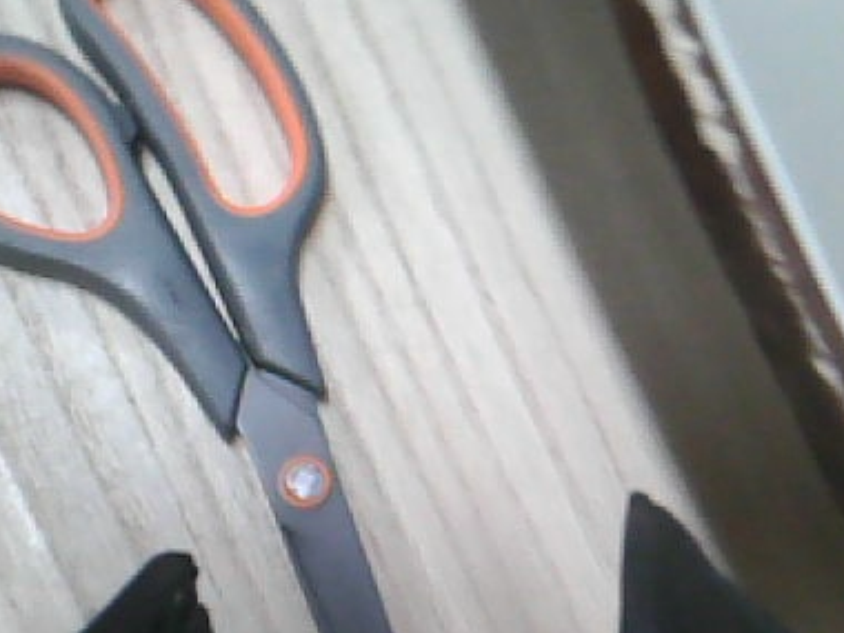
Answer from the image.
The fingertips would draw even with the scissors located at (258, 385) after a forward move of 8.2 cm.
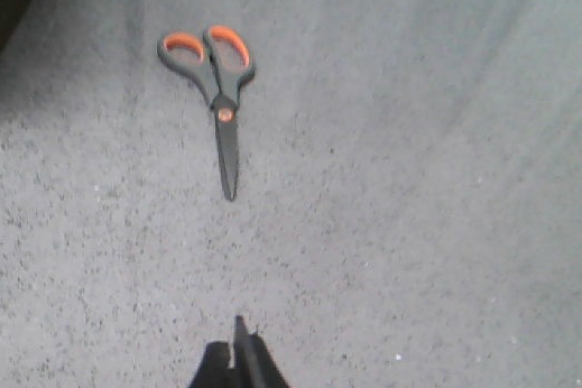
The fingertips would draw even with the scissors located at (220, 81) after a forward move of 35.3 cm.
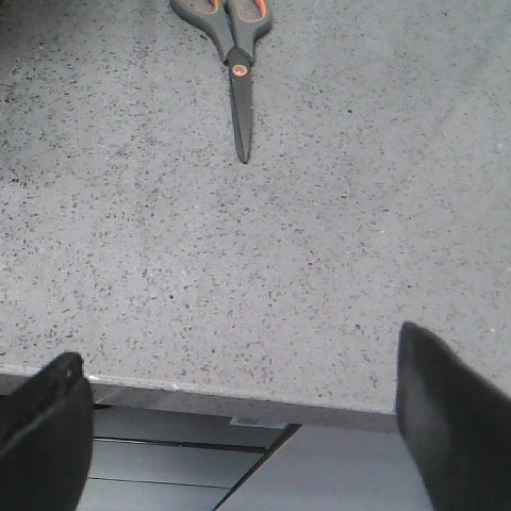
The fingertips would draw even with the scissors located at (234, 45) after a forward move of 32.3 cm.
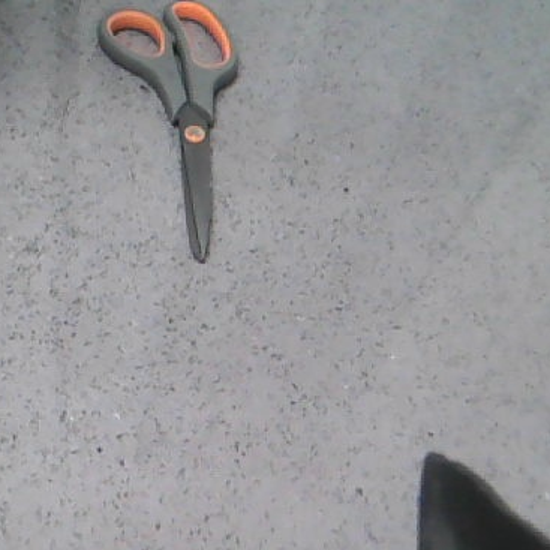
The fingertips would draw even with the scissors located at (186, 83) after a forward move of 33.6 cm.
